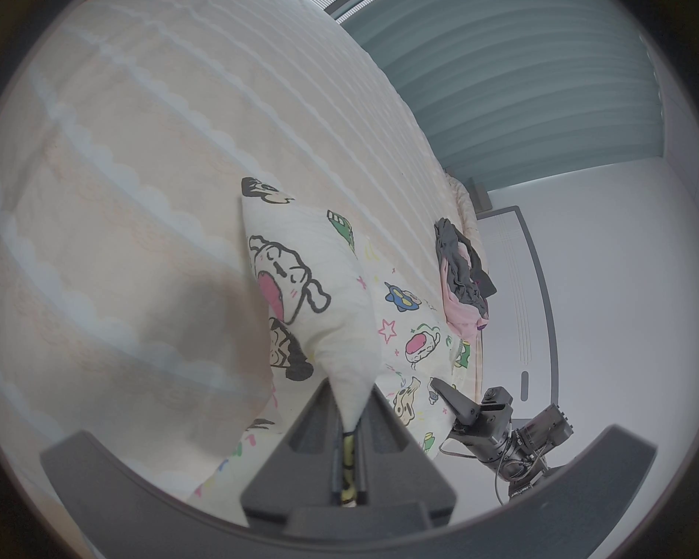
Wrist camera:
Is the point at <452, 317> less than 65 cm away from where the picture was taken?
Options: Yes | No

Yes

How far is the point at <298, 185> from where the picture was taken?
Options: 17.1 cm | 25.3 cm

17.1 cm

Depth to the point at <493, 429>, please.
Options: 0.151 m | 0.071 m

0.151 m

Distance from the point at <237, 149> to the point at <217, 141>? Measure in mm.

18 mm

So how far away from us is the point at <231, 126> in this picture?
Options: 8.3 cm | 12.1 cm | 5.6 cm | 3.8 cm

12.1 cm

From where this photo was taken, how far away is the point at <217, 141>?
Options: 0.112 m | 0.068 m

0.112 m

